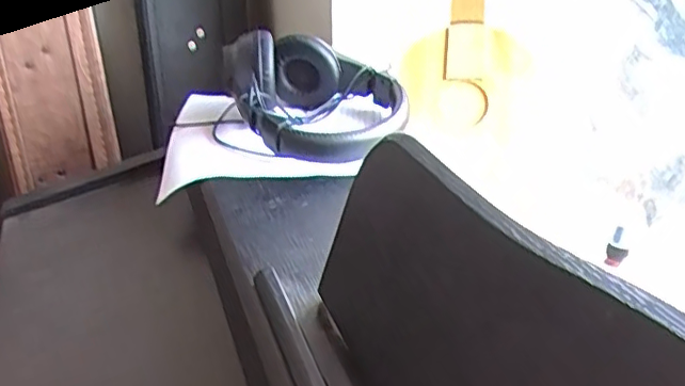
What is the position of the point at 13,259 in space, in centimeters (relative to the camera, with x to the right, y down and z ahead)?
(-34.3, 7.0, 66.1)

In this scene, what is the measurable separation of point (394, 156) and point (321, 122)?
0.354 metres

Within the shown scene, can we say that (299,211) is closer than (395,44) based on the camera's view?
Yes

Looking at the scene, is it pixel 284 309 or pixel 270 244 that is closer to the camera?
pixel 284 309

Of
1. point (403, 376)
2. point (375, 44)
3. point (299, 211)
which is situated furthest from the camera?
point (375, 44)

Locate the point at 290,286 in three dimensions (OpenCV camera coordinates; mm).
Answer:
(-36, 64, 437)

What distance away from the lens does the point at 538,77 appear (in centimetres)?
69.5

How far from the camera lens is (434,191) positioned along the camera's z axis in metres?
0.326

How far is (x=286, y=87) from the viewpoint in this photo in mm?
744

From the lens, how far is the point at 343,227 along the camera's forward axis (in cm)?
40.2

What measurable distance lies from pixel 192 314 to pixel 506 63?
428 millimetres

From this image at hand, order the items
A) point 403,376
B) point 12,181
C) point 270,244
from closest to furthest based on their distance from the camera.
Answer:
point 403,376 < point 270,244 < point 12,181

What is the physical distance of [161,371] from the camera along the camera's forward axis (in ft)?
1.580

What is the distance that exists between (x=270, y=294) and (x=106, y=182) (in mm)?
376

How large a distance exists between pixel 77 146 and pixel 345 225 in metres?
0.782

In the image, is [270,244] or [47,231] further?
[47,231]

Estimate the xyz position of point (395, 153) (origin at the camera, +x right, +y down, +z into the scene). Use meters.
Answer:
(0.029, -0.022, 0.346)

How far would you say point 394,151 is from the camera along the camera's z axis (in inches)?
13.71

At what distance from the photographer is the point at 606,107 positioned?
2.261 feet

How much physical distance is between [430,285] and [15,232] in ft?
1.718

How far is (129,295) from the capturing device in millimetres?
565

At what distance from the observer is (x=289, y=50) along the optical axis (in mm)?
730

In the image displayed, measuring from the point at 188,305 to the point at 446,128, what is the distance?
35.0 centimetres
